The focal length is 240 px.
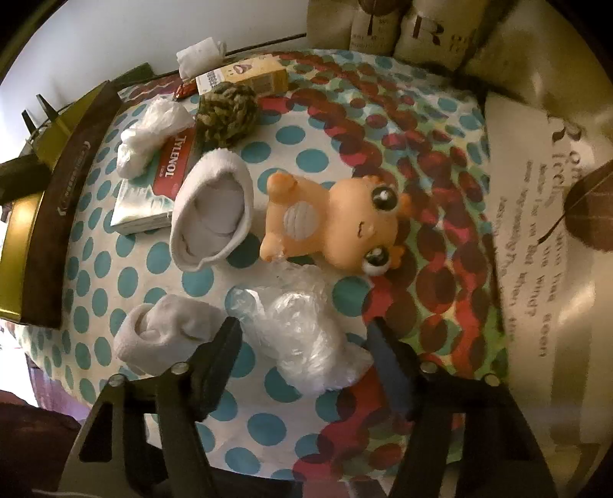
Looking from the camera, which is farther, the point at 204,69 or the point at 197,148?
the point at 204,69

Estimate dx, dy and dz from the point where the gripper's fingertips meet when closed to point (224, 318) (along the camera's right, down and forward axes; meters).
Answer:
(-0.051, 0.000, 0.005)

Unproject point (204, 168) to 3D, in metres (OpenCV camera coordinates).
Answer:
(-0.049, -0.043, 0.100)

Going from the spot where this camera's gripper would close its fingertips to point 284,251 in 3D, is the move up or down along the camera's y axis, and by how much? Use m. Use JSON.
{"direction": "up", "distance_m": 0.040}

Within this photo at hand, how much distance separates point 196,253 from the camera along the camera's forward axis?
0.387ft

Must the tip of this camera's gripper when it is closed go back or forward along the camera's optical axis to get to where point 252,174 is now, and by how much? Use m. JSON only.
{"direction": "forward", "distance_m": 0.033}

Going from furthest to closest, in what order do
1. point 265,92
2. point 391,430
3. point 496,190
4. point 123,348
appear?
point 265,92 > point 496,190 > point 391,430 > point 123,348

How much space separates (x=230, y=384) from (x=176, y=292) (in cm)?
6.9

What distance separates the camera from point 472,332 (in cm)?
12.6

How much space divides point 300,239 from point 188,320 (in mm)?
71

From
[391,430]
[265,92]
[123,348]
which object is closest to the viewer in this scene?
[123,348]

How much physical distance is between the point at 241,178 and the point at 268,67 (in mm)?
159

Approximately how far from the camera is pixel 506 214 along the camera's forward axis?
0.132 metres

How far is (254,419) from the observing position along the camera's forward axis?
0.115 m

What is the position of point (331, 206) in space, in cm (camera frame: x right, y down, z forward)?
(1.2, -2.5, 11.1)

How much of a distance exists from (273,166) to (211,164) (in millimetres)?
73

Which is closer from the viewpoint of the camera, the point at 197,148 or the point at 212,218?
the point at 212,218

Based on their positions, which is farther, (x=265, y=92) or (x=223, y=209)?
(x=265, y=92)

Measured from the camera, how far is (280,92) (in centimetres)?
19.2

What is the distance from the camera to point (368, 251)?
0.361ft

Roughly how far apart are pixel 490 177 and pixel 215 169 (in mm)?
225

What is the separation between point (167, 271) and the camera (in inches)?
5.63

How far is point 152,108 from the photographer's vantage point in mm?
126

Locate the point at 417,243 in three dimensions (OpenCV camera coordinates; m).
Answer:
(0.074, -0.010, 0.144)

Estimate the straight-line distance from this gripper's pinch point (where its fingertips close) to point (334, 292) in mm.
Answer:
24

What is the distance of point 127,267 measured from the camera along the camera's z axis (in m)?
0.144

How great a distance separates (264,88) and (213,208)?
0.156 metres
